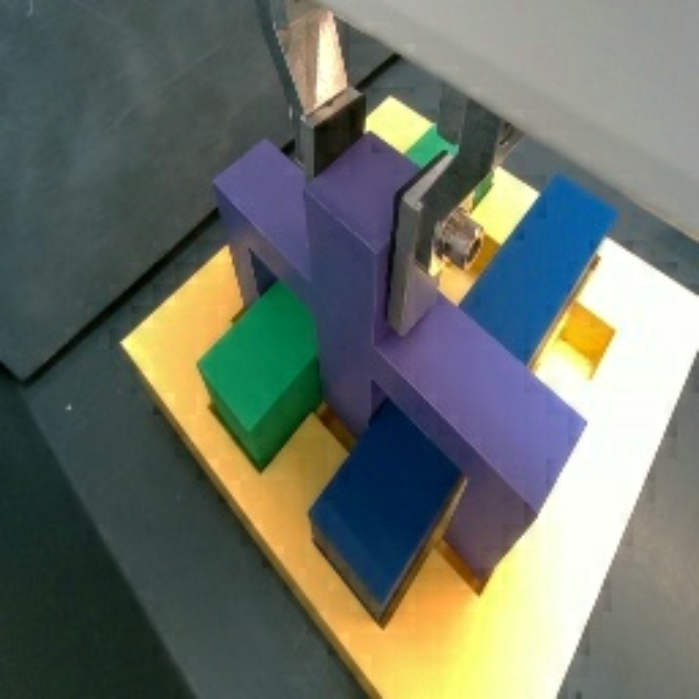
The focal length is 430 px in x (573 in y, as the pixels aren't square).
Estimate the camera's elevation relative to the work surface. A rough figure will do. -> roughly 24 cm
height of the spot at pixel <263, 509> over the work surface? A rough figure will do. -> roughly 5 cm
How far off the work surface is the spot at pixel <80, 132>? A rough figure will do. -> roughly 7 cm
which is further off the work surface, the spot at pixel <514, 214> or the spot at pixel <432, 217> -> the spot at pixel <432, 217>
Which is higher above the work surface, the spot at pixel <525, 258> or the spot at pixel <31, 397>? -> the spot at pixel <525, 258>
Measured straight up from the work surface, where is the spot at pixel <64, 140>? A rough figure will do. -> roughly 7 cm
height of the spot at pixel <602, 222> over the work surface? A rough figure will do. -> roughly 8 cm
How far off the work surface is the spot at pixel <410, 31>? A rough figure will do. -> roughly 20 cm
